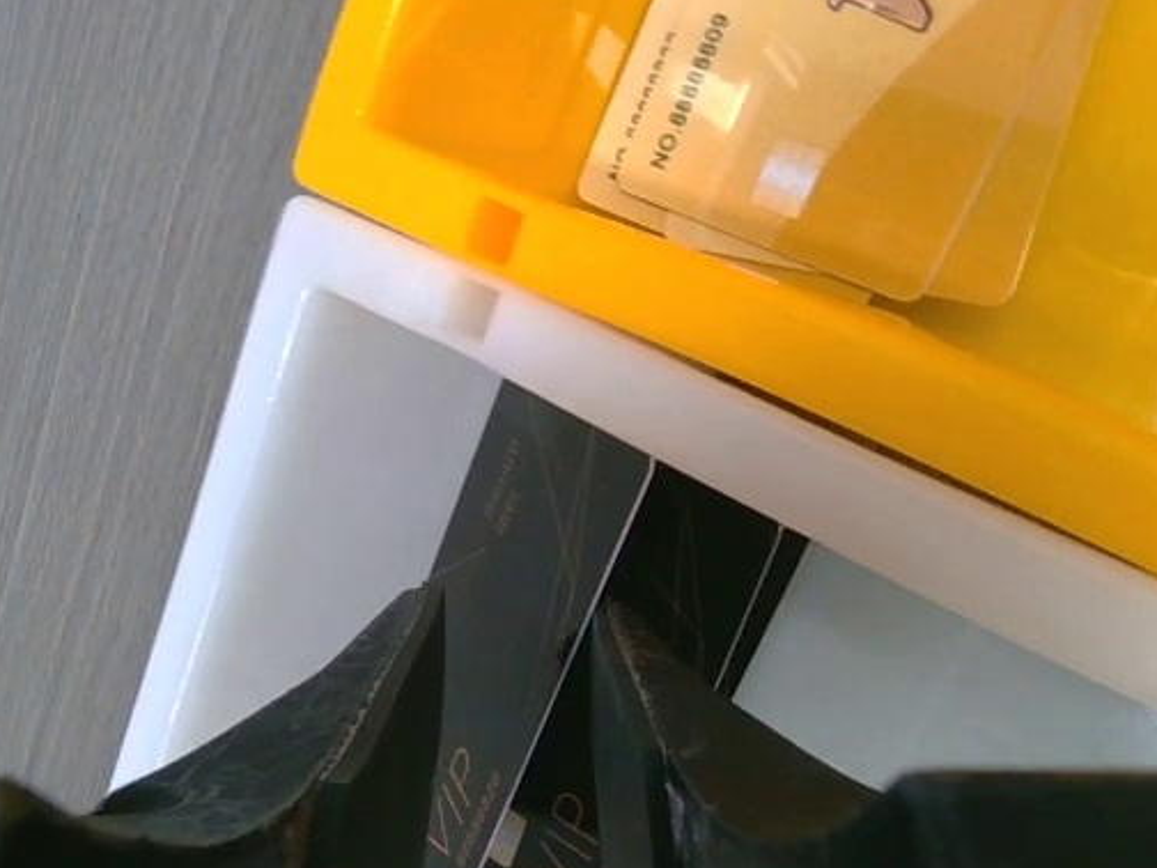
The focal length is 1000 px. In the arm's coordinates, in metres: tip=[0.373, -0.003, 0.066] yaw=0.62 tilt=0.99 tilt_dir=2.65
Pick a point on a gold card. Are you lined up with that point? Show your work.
Gold card: pixel (841, 88)
Spot straight below the gripper: (550, 613)
Offset right in the image ≈ 0.041 m
Offset up in the image ≈ 0.079 m
Image right, in the arm's axes = (cos(yaw), sin(yaw)) = (cos(0.62), sin(0.62)) = (0.814, 0.581)
Image up, in the arm's axes = (-sin(yaw), cos(yaw)) = (-0.581, 0.814)
Move = offset right · image right + offset up · image up = 0.041 · (0.814, 0.581) + 0.079 · (-0.581, 0.814) = (-0.013, 0.088) m
Target = tip + move = (0.373, -0.003) + (-0.013, 0.088) = (0.360, 0.085) m
Distance to move = √((-0.013)² + 0.088²) = 0.089 m
Lined up (within 0.02 m)? 0.089 ≥ 0.02, so no
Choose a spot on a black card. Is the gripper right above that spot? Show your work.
Black card: pixel (552, 490)
Spot straight below the gripper: (550, 613)
Offset right in the image ≈ 0.000 m
Offset up in the image ≈ 0.019 m
Image right, in the arm's axes = (cos(yaw), sin(yaw)) = (cos(0.62), sin(0.62)) = (0.814, 0.581)
Image up, in the arm's axes = (-sin(yaw), cos(yaw)) = (-0.581, 0.814)
Move = offset right · image right + offset up · image up = 0.000 · (0.814, 0.581) + 0.019 · (-0.581, 0.814) = (-0.011, 0.015) m
Target = tip + move = (0.373, -0.003) + (-0.011, 0.015) = (0.362, 0.012) m
Distance to move = √((-0.011)² + 0.015²) = 0.019 m
Lined up (within 0.02 m)? 0.019 < 0.02, so yes
